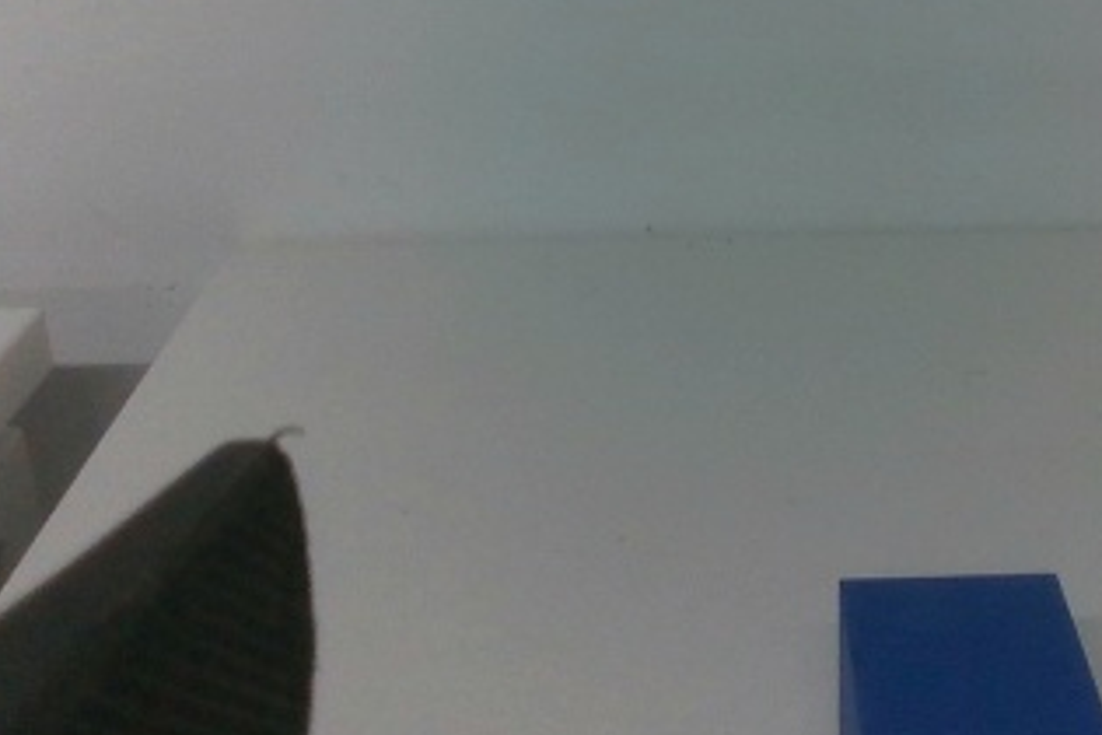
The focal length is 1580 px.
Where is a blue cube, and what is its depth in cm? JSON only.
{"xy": [970, 691], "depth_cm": 33.0}
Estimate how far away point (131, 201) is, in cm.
65.3
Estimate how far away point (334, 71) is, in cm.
63.1
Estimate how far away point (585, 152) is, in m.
0.643
